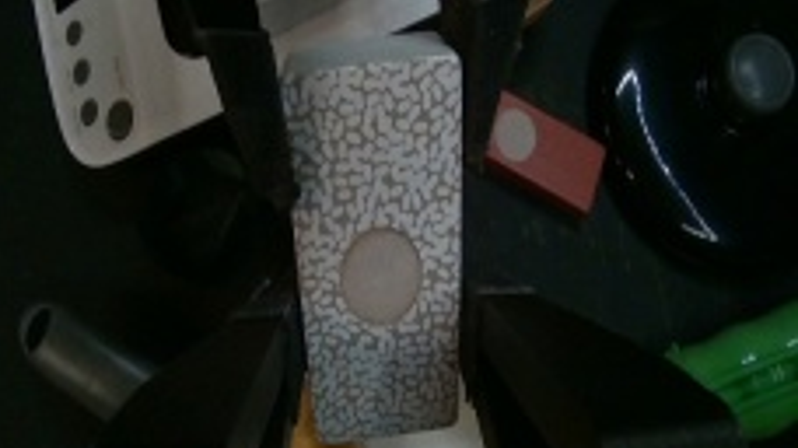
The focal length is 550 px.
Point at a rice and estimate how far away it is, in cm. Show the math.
Location: (376, 264)
Edge pixels: (295, 239), (460, 239)
Apparent size = 460 - 295 = 165 px
Physical size ~ 3.6 cm
Depth = focal length * physical size / apparent size = 550 * 3.6 / 165 = 12.0 cm
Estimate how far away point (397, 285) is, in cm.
12.5
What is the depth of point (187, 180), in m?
0.226
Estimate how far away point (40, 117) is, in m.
0.256
